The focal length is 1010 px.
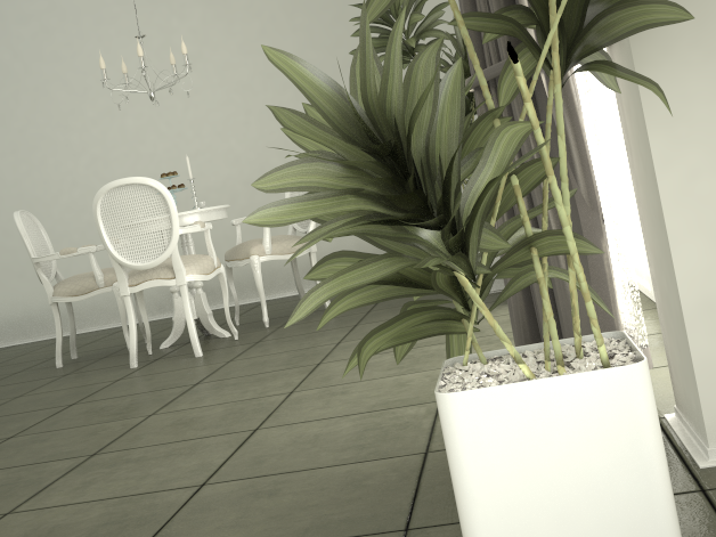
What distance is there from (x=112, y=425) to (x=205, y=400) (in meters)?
0.39

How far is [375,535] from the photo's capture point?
2.09m

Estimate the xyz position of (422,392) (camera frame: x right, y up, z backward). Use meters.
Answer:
(0.22, -0.42, -3.46)

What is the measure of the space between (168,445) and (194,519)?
962mm

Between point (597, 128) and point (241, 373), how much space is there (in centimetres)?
262

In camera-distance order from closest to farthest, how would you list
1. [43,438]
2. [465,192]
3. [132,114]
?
[465,192], [43,438], [132,114]

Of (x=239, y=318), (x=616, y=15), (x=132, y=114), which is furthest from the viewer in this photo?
(x=132, y=114)

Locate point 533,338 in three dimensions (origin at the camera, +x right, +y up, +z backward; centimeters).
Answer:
(46, -18, -270)

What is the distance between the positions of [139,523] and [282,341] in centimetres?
315

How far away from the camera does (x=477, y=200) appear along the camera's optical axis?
151cm

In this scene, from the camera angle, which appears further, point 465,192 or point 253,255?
point 253,255

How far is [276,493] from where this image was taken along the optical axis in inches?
100

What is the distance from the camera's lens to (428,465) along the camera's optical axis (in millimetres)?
2542

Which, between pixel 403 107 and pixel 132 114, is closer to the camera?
pixel 403 107

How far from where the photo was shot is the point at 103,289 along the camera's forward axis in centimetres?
640

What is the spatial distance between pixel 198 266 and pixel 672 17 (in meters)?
4.30

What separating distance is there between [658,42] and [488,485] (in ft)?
3.42

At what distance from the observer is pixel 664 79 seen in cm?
211

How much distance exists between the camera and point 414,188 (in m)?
1.51

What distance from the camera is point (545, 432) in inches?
62.0

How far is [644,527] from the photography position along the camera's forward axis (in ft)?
5.14

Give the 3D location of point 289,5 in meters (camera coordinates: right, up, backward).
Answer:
(-0.60, 2.28, -8.60)

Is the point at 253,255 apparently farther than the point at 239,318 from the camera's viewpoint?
No
